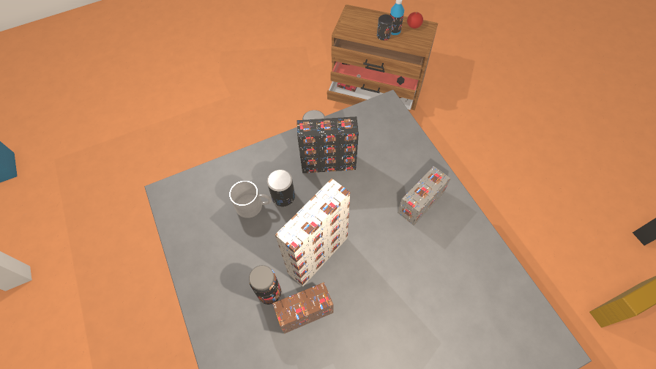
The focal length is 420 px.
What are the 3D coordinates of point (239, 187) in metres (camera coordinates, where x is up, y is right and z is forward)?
(-0.008, -0.268, 1.273)

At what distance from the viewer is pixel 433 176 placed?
1.24 m

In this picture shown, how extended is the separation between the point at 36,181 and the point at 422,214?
7.141 feet

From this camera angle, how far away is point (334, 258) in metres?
1.22

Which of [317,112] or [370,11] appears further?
[370,11]

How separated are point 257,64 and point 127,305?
5.319 ft

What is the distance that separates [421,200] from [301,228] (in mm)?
414

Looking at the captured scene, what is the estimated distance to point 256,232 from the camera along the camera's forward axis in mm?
1265

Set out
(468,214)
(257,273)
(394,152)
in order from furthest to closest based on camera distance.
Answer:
(394,152) → (468,214) → (257,273)

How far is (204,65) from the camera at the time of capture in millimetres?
2728

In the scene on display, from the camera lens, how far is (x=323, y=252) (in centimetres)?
113.0

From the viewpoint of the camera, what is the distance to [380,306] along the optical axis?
45.35 inches

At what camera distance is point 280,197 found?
49.02 inches

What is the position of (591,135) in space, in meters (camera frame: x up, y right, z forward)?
(0.284, 1.511, 2.407)

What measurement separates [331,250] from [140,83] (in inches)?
81.41

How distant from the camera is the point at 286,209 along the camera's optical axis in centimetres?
130.2

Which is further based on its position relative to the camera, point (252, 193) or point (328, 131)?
point (252, 193)

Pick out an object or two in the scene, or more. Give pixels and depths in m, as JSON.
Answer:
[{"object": "box", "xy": [328, 144], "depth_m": 1.230}, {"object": "can", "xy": [281, 187], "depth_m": 1.213}, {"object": "mug", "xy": [245, 196], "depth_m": 1.321}, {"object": "jar", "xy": [265, 284], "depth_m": 1.036}]
